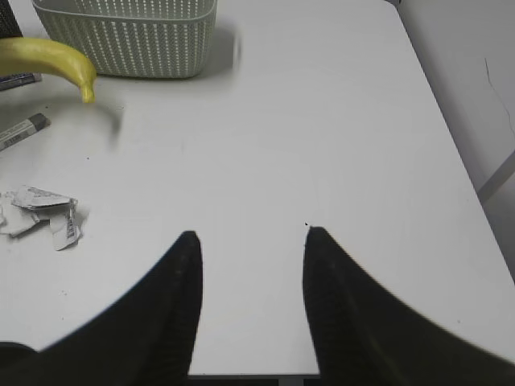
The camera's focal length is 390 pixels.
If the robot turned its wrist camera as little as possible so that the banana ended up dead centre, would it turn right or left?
left
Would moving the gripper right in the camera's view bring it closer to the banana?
no
